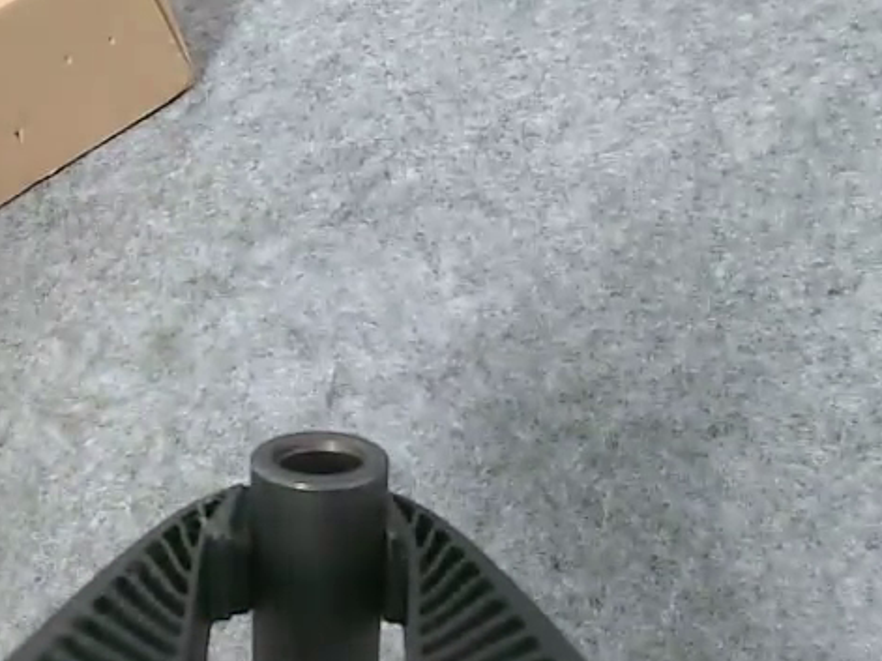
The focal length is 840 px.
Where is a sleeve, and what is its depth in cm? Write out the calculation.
Position in the image: (317, 600)
Opposite edges: (253, 572), (386, 572)
Apparent size = 386 − 253 = 133 px
Actual size ≈ 1.9 cm
Distance from the camera = focal length × actual size ÷ apparent size = 840 × 1.9 ÷ 133 = 12.0 cm
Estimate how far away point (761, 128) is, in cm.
27.3
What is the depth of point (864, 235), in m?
0.250
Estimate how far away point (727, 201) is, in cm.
26.4
